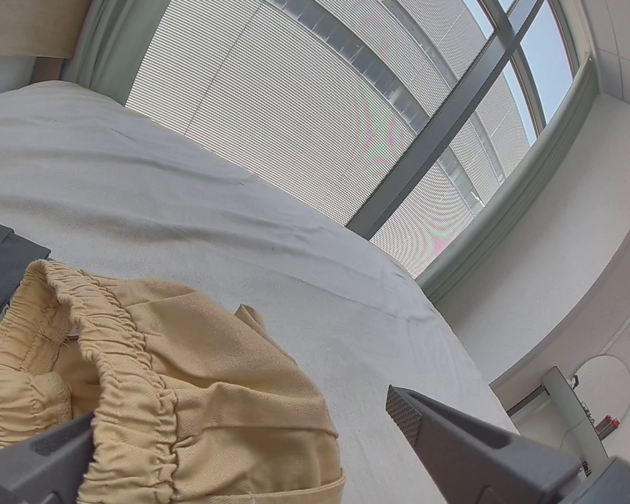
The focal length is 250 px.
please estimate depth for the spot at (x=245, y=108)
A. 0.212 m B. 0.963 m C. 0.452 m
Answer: B.
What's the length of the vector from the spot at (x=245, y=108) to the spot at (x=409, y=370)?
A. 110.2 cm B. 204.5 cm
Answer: A.
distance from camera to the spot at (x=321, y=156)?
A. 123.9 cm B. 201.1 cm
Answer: A.
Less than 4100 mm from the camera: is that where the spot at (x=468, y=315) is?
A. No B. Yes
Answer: B.
